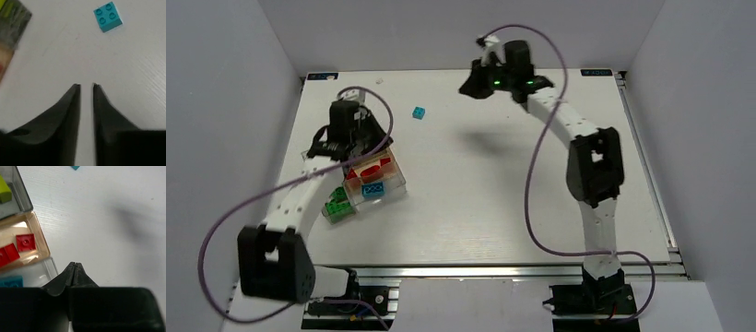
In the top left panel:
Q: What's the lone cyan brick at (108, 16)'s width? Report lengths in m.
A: 0.032 m
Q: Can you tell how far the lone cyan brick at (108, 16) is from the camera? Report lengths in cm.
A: Somewhere near 33.6 cm.
